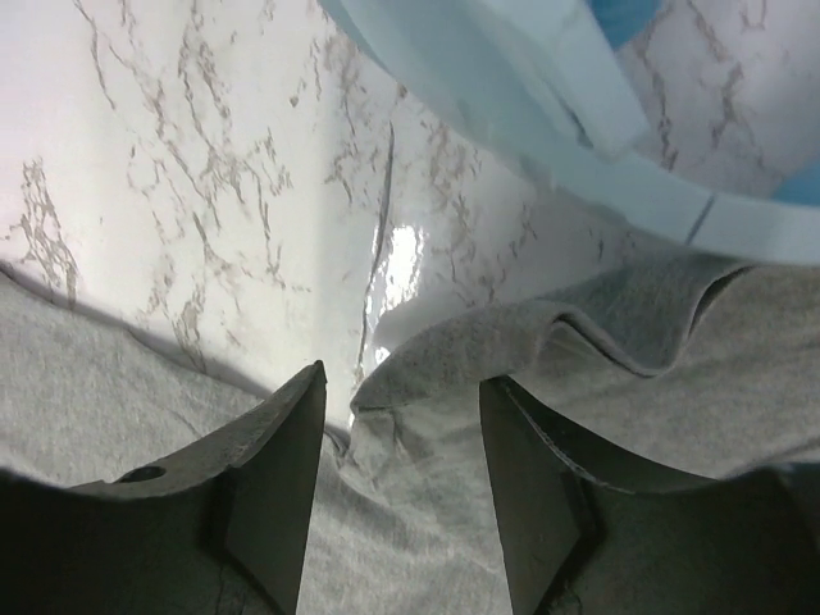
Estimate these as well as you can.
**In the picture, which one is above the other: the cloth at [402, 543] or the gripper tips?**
The gripper tips.

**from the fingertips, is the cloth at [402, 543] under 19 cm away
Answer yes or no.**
Yes.

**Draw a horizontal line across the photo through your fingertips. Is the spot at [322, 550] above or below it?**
Below.

